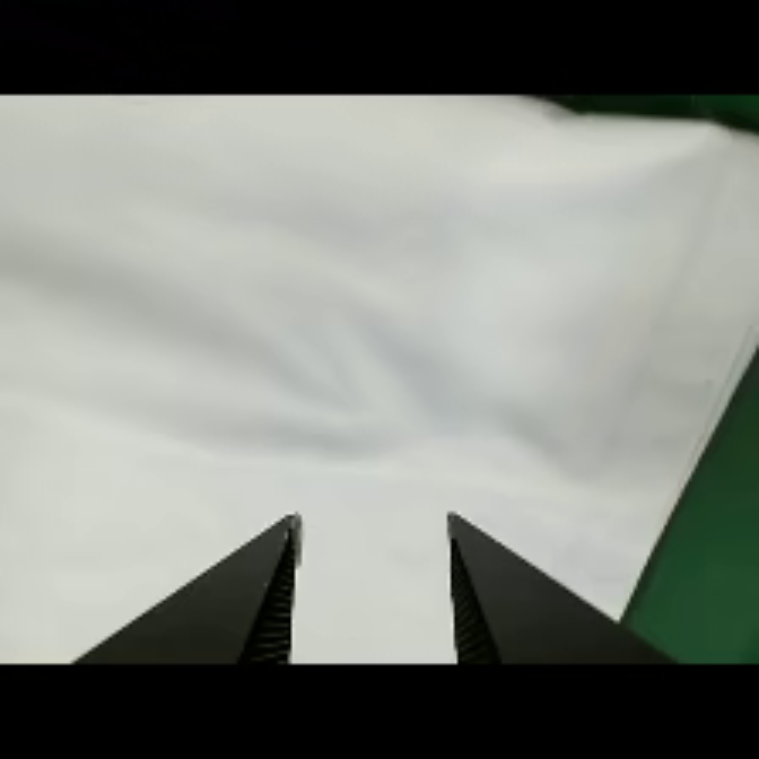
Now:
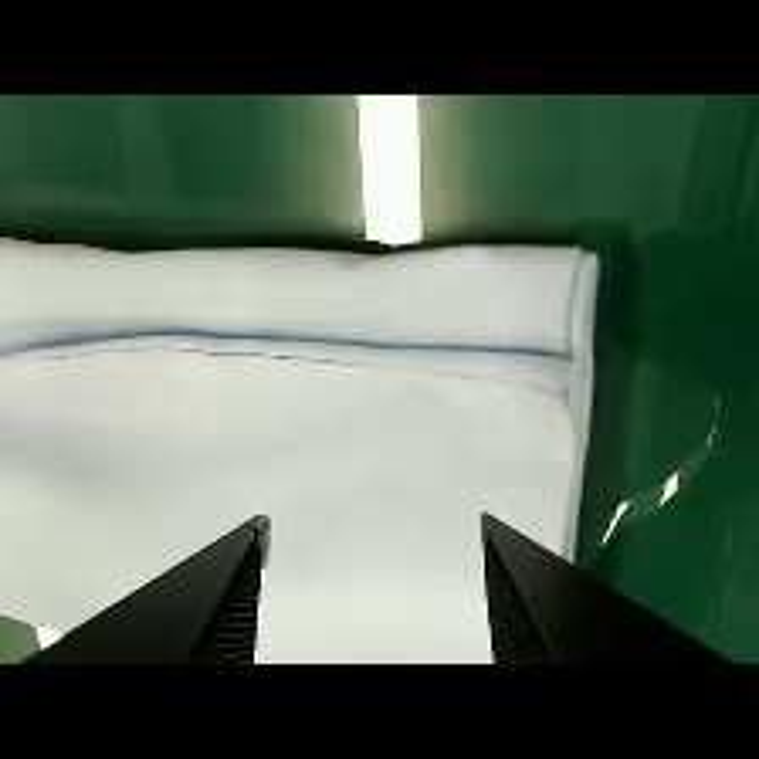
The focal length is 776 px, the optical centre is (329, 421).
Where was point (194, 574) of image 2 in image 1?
on the gripper
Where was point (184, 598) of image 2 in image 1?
on the gripper
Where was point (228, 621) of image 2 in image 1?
on the gripper
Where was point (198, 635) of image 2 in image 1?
on the gripper
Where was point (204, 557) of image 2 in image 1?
on the gripper
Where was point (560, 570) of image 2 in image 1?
on the gripper
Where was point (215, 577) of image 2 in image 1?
on the gripper
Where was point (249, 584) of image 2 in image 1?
on the gripper
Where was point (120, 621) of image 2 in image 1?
on the gripper
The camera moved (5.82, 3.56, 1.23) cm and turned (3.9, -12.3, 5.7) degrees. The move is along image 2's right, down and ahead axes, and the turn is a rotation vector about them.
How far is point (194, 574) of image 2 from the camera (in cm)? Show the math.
Same point in image 1: it moves with the camera, so can't triangulate
Depth ≈ 13.3 cm
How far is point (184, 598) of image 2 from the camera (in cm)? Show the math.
Same point in image 1: it moves with the camera, so can't triangulate
Depth ≈ 12.3 cm
